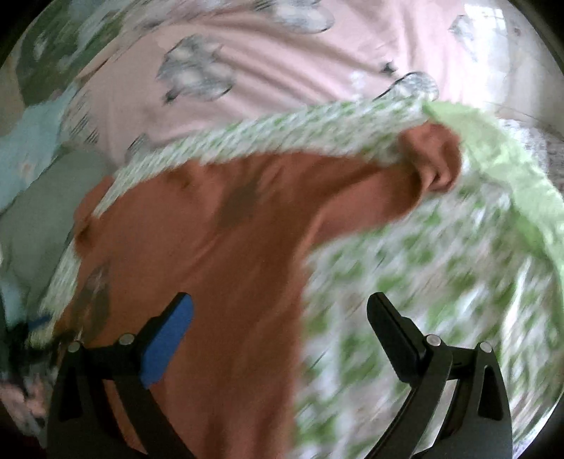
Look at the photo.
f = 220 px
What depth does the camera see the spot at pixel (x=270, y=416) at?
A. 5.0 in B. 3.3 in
A
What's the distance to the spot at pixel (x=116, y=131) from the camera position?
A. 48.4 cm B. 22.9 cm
A
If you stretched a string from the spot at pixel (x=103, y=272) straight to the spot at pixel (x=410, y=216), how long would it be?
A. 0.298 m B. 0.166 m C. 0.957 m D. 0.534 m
D
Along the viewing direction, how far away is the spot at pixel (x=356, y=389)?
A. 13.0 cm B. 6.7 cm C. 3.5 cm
A
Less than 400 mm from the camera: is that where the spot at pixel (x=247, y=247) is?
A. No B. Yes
B
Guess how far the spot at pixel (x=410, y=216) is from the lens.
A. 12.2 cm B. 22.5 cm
B
